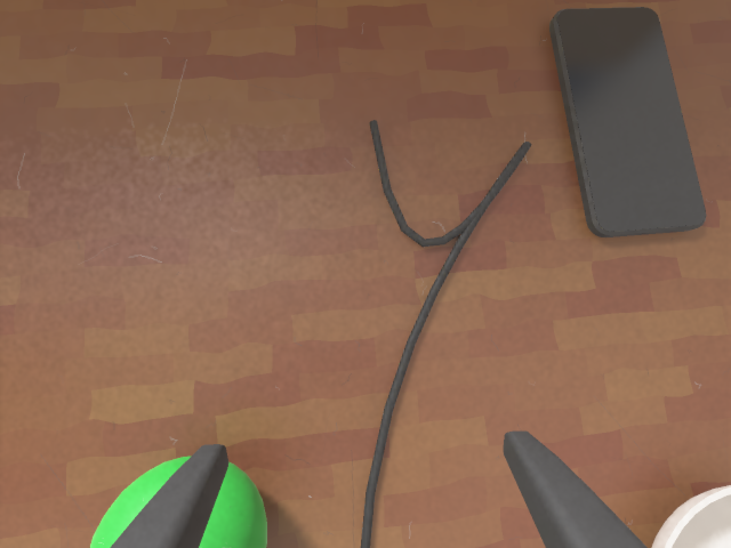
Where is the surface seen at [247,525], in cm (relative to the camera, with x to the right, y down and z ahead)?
(-4.6, 9.8, 14.9)

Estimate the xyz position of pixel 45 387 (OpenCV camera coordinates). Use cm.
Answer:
(-16.3, 5.8, 19.5)

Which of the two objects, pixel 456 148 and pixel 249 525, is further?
pixel 456 148

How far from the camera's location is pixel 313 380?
0.673 feet

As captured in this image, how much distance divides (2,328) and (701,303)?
0.388 meters

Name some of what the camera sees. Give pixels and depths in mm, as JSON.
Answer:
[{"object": "phone", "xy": [625, 122], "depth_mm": 235}, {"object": "ball", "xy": [226, 520], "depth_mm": 144}]

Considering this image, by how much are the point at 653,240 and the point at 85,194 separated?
0.331 metres

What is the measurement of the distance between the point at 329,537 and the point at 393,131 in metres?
0.224

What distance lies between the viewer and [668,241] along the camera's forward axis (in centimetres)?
23.4

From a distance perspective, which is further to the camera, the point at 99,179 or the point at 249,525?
the point at 99,179

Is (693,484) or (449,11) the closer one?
(693,484)

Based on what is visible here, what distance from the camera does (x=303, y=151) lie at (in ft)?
0.740

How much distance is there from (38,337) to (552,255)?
284mm

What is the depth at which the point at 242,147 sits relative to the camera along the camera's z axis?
0.732 feet

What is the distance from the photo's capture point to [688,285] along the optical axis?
9.05 inches

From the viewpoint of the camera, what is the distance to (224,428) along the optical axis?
0.198m

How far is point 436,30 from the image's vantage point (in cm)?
24.5

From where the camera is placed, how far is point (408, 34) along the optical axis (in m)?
0.243
